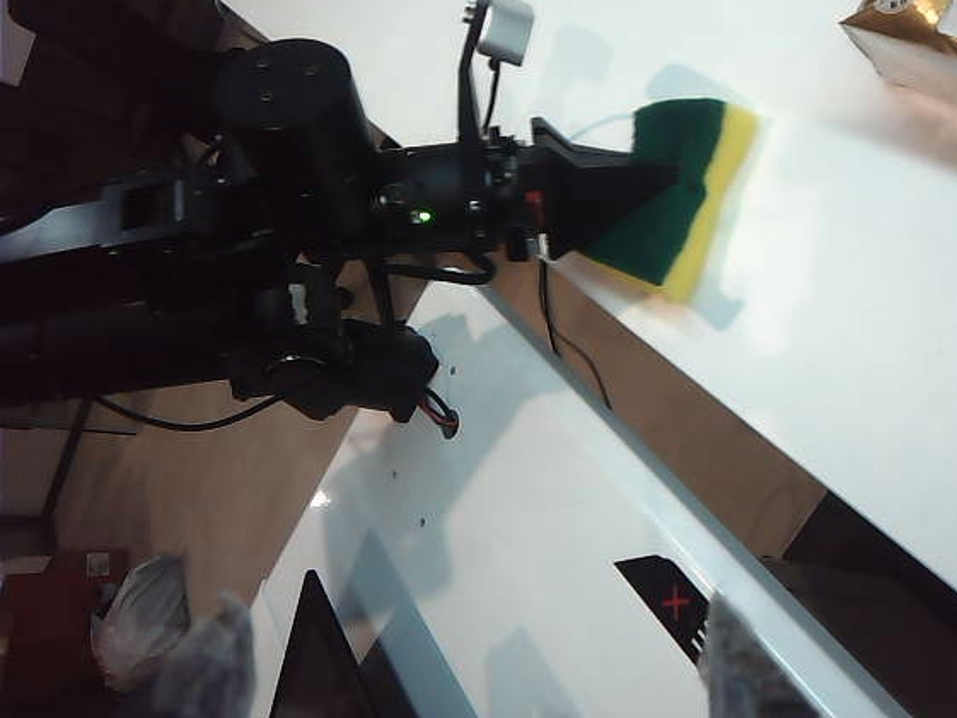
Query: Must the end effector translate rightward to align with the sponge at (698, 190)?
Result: yes
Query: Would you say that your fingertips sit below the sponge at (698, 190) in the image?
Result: yes
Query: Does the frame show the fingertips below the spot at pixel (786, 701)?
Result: no
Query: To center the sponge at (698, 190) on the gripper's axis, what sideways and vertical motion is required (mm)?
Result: right by 78, down by 81
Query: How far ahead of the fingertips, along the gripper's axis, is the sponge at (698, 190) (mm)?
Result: 323
